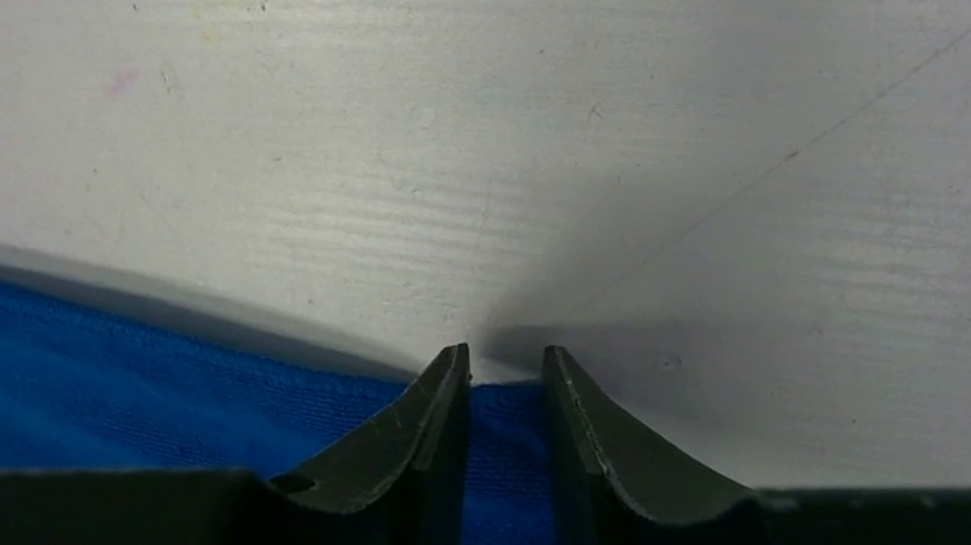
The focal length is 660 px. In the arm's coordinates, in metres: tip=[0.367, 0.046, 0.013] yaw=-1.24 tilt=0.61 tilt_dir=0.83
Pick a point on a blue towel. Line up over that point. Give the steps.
Blue towel: pixel (67, 384)
Spot straight below the gripper: (510, 354)
Error right in the picture ≈ -0.142 m
Error up in the picture ≈ -0.031 m
Picture right, in the arm's axes = (cos(yaw), sin(yaw)) = (cos(-1.24), sin(-1.24)) = (0.325, -0.946)
Picture up, in the arm's axes = (-sin(yaw), cos(yaw)) = (0.946, 0.325)
Move = error right × picture right + error up × picture up = -0.142 × (0.325, -0.946) + (-0.031) × (0.946, 0.325) = (-0.075, 0.124) m
Target = tip + move = (0.367, 0.046) + (-0.075, 0.124) = (0.292, 0.170) m
Length of the move = √((-0.075)² + 0.124²) = 0.145 m
Lined up already (within 0.02 m)? 0.145 ≥ 0.02, so no
